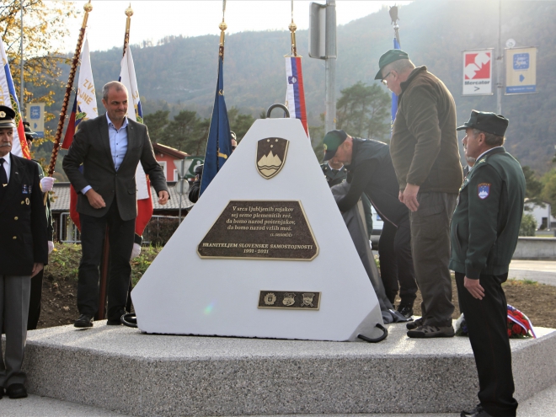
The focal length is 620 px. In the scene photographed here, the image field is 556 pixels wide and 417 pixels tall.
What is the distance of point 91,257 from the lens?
4.52 meters

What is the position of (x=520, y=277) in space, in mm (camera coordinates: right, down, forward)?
(4951, 1412, 12578)

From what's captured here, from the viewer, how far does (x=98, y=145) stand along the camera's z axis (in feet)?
15.0

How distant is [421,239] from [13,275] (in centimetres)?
263

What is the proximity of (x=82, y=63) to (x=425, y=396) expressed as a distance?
5.80 meters

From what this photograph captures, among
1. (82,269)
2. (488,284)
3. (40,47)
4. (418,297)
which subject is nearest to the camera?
(488,284)

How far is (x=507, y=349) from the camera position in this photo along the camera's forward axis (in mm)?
3109

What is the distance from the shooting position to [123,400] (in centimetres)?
337

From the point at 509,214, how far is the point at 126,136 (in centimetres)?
288

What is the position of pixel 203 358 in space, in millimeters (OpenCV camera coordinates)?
(-401, 807, 3312)

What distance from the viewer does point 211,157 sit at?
26.5 ft

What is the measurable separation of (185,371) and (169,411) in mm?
225

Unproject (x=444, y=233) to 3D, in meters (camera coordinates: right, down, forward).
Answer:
(1.11, 0.17, 4.09)

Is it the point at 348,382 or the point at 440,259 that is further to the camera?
the point at 440,259

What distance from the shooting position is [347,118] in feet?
173

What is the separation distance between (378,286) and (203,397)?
233 centimetres

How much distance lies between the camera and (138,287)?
430 centimetres

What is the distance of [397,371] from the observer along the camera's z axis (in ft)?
11.2

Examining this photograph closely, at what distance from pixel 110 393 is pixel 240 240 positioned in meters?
1.37

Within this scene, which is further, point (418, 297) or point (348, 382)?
point (418, 297)

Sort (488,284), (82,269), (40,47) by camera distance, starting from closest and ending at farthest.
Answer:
(488,284) < (82,269) < (40,47)

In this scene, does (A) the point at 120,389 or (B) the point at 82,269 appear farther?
(B) the point at 82,269

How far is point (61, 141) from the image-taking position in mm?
6633
